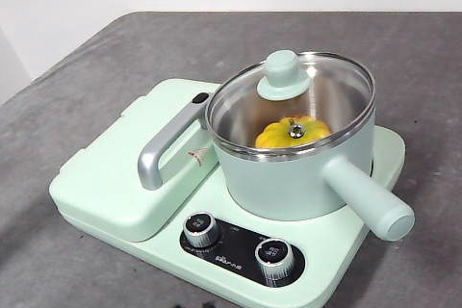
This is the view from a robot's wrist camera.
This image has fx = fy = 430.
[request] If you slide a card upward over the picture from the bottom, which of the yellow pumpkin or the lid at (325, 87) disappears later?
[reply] the lid
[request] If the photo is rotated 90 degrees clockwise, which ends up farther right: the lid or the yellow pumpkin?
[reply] the lid
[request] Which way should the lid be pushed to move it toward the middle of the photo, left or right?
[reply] left
